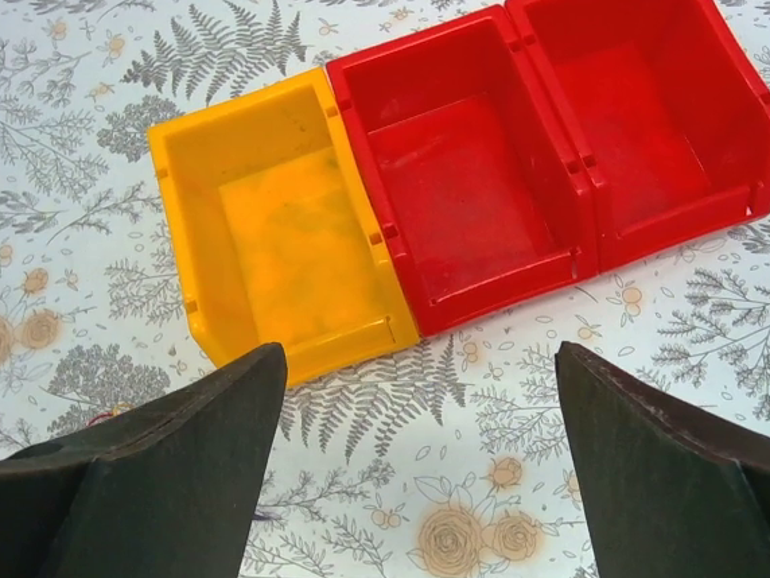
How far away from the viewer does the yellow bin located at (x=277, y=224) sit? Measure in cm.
The yellow bin located at (x=277, y=224) sits about 39 centimeters away.

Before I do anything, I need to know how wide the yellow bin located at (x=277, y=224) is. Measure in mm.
It measures about 119 millimeters.

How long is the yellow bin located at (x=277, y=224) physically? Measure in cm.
Best guess, 18 centimeters.

